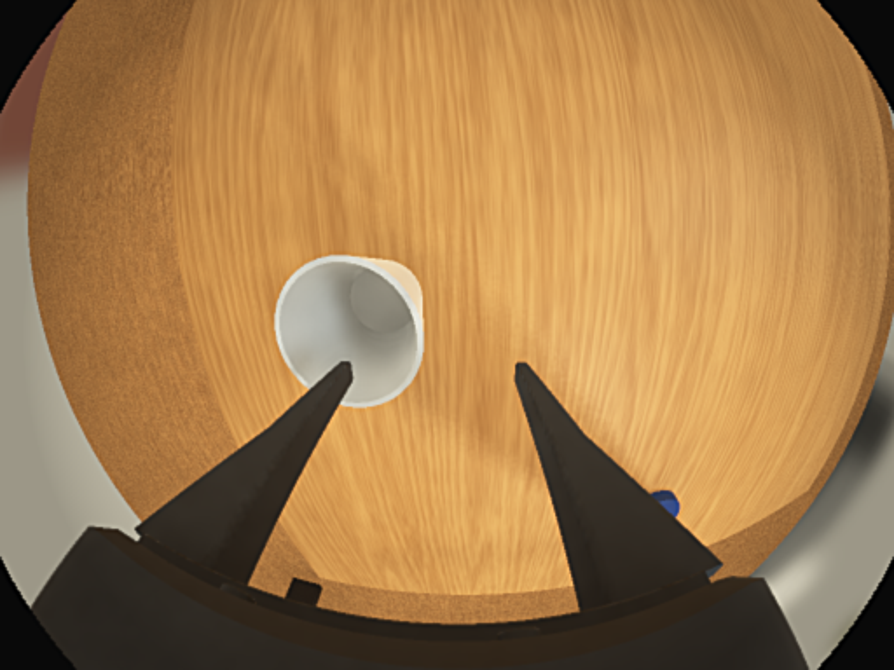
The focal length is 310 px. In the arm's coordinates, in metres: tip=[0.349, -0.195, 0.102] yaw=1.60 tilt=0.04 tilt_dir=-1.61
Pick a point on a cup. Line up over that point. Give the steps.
Cup: at (353, 325)
Going straight down, the gripper lands at: (447, 306)
Gap right in the picture ≈ -0.067 m
Gap up in the picture ≈ -0.010 m
Picture right, in the arm's axes = (cos(yaw), sin(yaw)) = (cos(1.60), sin(1.60)) = (-0.029, 1.000)
Picture up, in the arm's axes = (-sin(yaw), cos(yaw)) = (-1.000, -0.029)
Move = gap right × picture right + gap up × picture up = -0.067 × (-0.029, 1.000) + (-0.010) × (-1.000, -0.029) = (0.012, -0.067) m
Target = tip + move = (0.349, -0.195) + (0.012, -0.067) = (0.361, -0.262) m
Distance to move = √(0.012² + (-0.067)²) = 0.068 m
Lined up to begin with (within 0.02 m)? 0.068 ≥ 0.02, so no
